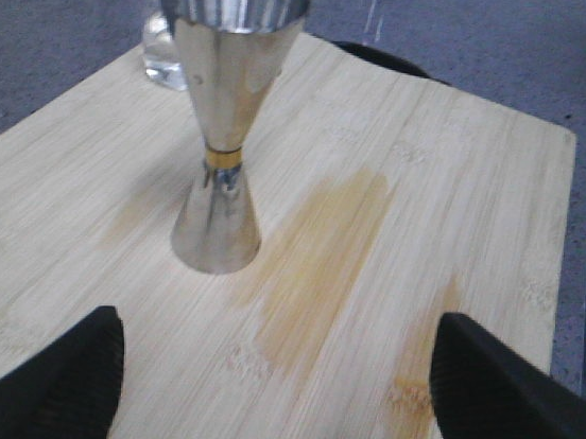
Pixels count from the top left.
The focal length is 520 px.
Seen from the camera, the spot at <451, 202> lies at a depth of 27.9 cm.
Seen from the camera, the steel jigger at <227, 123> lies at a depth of 17.9 cm.
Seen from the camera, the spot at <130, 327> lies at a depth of 20.3 cm.
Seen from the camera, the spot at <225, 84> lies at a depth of 16.1 cm.
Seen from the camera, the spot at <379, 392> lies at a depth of 20.1 cm.
